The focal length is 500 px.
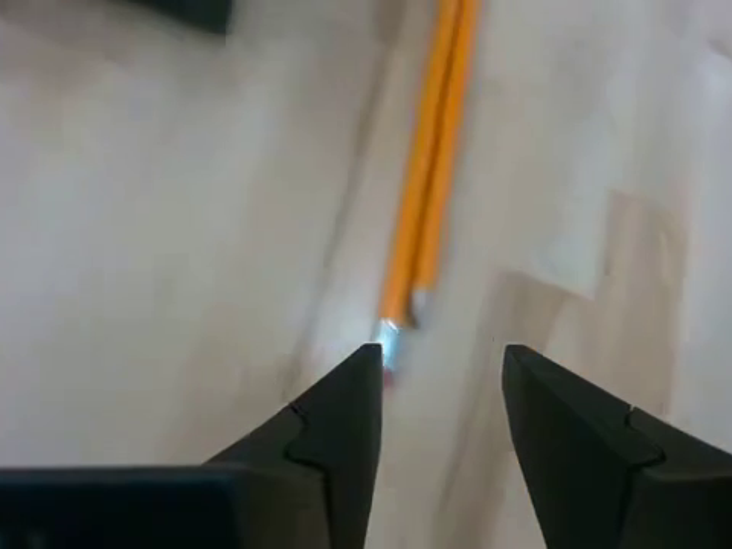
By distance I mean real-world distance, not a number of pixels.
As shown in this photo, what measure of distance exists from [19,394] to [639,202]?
237 millimetres

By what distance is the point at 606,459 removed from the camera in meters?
0.06

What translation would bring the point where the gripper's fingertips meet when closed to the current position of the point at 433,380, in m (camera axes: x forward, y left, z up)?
(0.063, -0.006, -0.018)

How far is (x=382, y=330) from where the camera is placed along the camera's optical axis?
0.557ft

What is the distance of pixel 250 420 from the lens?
0.15 metres

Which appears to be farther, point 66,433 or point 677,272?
point 677,272

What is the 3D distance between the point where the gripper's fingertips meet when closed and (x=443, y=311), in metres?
0.07

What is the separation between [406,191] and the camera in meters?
0.18

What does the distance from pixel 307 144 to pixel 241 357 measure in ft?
0.25

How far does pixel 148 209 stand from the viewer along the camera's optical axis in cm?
15.7

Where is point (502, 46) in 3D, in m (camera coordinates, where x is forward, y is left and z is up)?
(0.205, -0.058, 0.097)

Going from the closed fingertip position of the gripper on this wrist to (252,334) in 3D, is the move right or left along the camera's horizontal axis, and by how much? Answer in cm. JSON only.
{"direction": "left", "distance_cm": 5.4}

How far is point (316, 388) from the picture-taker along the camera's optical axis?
83 mm

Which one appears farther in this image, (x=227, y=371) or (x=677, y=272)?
(x=677, y=272)

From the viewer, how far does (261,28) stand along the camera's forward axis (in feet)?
0.58

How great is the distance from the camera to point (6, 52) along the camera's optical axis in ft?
0.51

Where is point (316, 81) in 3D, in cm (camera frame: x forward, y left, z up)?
(17.9, 1.8, 7.0)

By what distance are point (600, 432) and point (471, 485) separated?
0.12m

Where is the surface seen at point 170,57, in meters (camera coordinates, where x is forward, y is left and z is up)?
(0.167, 0.064, 0.072)

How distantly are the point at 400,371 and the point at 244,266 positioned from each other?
0.205 ft

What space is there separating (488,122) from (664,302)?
0.358ft

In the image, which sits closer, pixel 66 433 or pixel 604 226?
pixel 66 433

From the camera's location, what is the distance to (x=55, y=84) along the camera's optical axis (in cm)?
15.6

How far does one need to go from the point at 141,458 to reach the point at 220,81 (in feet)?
0.40

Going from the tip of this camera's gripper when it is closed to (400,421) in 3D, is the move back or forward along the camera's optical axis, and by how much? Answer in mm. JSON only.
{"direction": "forward", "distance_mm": 58}
